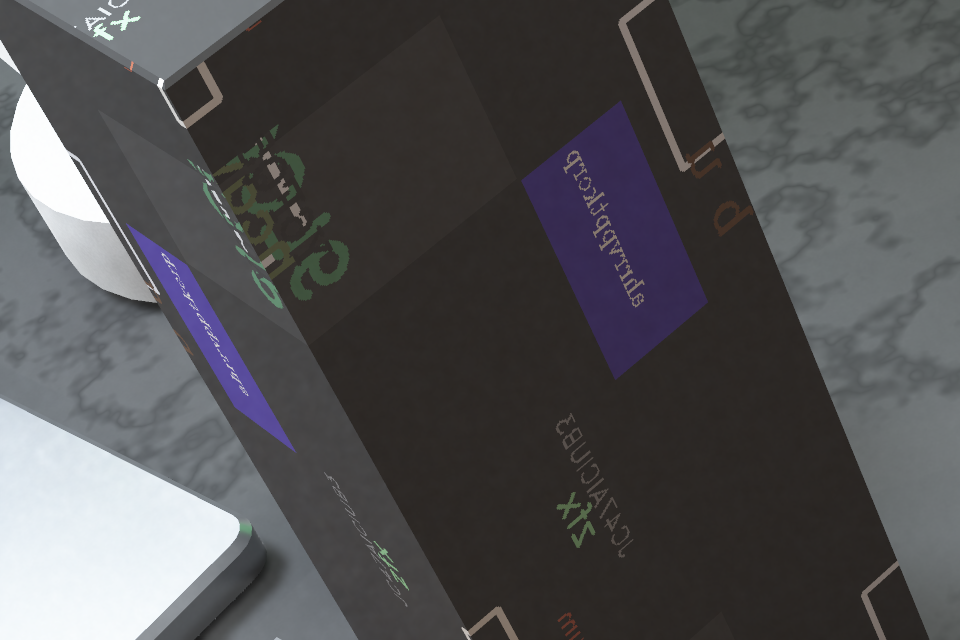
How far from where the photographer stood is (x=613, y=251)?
43.5 centimetres

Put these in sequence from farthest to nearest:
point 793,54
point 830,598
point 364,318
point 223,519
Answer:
point 793,54 → point 223,519 → point 830,598 → point 364,318

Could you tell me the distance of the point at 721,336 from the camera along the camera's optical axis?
1.491 feet

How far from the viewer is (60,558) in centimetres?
62.8

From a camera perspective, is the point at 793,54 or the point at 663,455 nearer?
the point at 663,455

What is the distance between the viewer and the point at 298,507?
0.488 meters

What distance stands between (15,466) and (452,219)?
271 mm

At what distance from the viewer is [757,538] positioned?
1.563 ft

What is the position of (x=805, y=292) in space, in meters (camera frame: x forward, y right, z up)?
(0.619, 0.072, 0.006)

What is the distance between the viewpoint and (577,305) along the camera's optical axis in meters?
0.434

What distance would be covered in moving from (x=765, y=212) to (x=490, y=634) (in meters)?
0.220

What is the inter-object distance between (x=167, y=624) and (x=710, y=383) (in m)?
0.186

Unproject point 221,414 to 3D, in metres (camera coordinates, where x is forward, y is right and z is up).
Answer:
(0.665, -0.061, -0.022)

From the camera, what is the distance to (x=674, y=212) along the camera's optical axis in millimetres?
439

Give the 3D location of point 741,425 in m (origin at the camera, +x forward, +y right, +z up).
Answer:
(0.465, 0.043, -0.017)

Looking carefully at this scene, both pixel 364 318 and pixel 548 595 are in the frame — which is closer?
pixel 364 318

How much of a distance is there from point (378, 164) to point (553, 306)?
4.4 cm

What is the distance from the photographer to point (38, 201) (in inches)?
27.81

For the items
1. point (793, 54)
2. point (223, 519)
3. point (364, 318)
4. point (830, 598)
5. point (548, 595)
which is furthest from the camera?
point (793, 54)

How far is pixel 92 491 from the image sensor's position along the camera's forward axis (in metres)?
0.641

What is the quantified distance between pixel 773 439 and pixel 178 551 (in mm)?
187

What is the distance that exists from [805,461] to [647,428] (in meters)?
0.038
